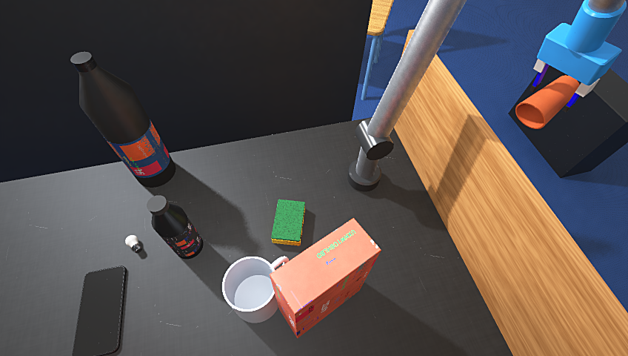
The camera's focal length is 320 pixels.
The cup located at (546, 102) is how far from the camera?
It's roughly 692 millimeters from the lens.
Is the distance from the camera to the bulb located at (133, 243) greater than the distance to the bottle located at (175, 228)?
Yes.
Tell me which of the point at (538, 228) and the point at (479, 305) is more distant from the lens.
The point at (479, 305) is deeper.
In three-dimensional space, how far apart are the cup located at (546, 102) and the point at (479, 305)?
roughly 447 millimeters
